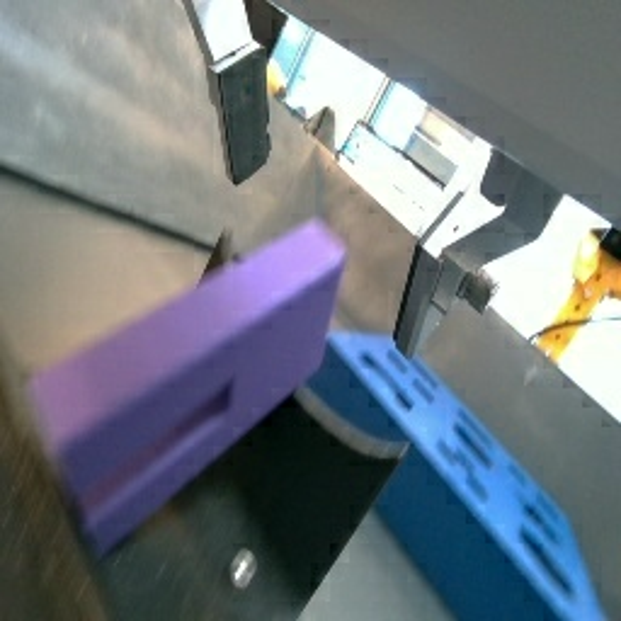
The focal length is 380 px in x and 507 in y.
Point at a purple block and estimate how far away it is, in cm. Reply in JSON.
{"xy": [127, 420], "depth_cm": 9.6}
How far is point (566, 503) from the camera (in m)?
0.463
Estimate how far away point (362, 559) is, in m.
0.221
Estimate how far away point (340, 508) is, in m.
0.156
